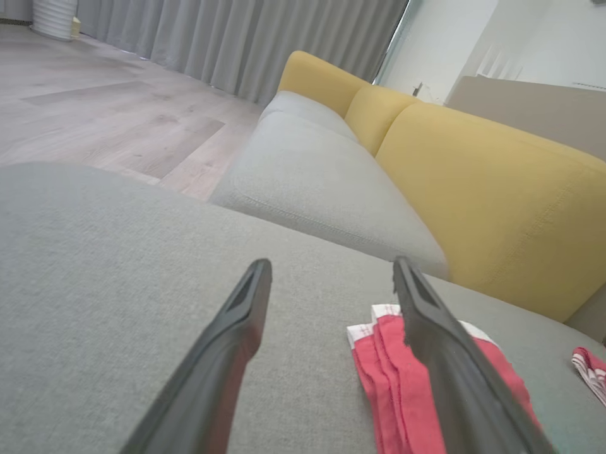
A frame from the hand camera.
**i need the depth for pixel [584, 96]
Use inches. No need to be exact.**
I'd estimate 35 in.

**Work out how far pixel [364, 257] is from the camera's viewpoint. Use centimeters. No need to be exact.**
About 47 cm from the camera.

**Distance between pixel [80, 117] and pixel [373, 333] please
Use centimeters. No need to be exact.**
~172 cm

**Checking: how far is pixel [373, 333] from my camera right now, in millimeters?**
It's 274 mm away.

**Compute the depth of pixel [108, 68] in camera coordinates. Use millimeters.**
I'd say 2463 mm.

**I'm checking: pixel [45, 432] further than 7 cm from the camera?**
Yes

